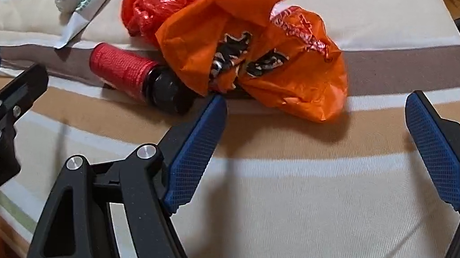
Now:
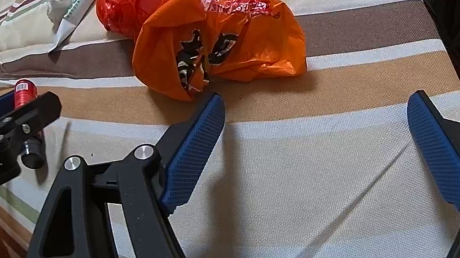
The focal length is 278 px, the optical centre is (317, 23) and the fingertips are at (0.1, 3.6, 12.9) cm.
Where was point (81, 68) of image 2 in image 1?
[96, 74]
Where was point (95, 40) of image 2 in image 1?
[114, 43]
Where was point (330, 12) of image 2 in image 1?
[378, 50]
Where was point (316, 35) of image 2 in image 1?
[363, 74]
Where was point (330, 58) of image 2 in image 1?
[375, 99]
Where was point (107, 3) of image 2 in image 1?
[139, 8]
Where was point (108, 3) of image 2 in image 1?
[142, 10]
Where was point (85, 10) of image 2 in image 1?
[99, 5]
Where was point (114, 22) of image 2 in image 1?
[149, 32]
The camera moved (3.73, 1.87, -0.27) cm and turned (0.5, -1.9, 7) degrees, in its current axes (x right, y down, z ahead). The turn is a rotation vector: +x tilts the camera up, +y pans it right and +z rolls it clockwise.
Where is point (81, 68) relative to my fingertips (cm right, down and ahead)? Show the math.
Match in image 1: (96, 74)
Lens distortion: too large to triangulate
Depth by eye ≈ 14.6 cm
Right of the camera ≈ -17.3 cm
Down from the camera ≈ 3.3 cm
From the fingertips = (right, down, depth) − fingertips = (-17.3, 3.3, 14.6) − (0.1, 3.6, 12.9) = (-17.4, -0.3, 1.7) cm
If I closed now, would that point be between the fingertips? no
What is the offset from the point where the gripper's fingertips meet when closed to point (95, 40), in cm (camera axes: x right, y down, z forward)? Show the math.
Match in image 1: (114, 43)
Lens distortion: too large to triangulate
Depth by eye ≈ 16.4 cm
Right of the camera ≈ -17.2 cm
Down from the camera ≈ 1.3 cm
From the fingertips = (right, down, depth) − fingertips = (-17.2, 1.3, 16.4) − (0.1, 3.6, 12.9) = (-17.3, -2.3, 3.5) cm
If I closed now, would that point be between the fingertips? no
